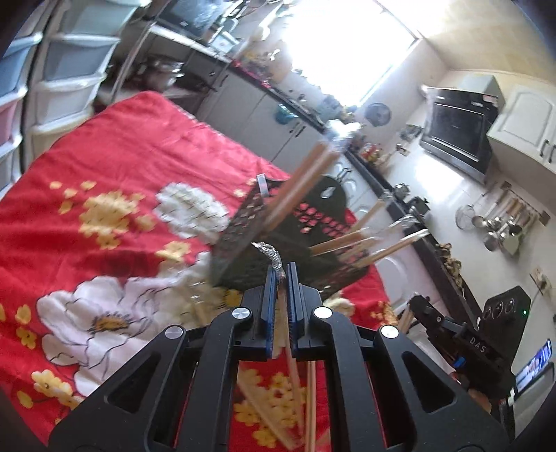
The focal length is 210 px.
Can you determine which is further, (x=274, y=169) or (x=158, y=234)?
(x=274, y=169)

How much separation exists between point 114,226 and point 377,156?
2.26 m

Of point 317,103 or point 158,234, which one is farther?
point 317,103

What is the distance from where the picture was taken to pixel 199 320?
0.19m

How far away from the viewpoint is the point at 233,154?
0.51 meters

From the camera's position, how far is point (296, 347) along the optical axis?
0.07 m

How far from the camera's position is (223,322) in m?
0.07

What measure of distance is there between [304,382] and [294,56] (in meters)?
2.49

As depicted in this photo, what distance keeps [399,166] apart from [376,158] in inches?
10.51

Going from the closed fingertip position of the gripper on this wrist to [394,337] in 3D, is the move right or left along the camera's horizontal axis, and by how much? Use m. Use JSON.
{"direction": "right", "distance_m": 0.042}

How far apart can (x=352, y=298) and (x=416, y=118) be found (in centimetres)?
245.7

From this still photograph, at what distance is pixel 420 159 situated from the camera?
156.8cm

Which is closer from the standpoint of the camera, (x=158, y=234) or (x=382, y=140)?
(x=158, y=234)

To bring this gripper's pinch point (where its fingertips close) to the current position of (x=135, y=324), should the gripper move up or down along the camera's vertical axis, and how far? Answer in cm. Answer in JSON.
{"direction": "down", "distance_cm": 5.4}

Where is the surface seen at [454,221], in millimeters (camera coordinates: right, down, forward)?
(1123, 0, 1023)

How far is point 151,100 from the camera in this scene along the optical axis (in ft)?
1.33

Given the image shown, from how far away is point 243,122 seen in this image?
67.49 inches

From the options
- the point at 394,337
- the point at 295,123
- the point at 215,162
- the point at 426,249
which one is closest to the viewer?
the point at 394,337

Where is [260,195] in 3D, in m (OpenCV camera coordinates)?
(-0.016, -0.025, 0.203)

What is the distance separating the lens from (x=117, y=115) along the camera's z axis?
296 millimetres

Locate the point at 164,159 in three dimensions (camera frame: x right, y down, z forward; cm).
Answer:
(-18.9, -10.4, 31.5)

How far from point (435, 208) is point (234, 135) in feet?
5.74

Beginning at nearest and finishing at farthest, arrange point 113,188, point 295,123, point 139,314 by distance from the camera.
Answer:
1. point 139,314
2. point 113,188
3. point 295,123

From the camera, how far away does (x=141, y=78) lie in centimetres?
79.9

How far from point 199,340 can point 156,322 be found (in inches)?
4.97

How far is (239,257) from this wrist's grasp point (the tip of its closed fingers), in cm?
8.0

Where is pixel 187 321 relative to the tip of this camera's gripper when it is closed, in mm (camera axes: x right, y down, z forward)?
(-87, 62, 48)
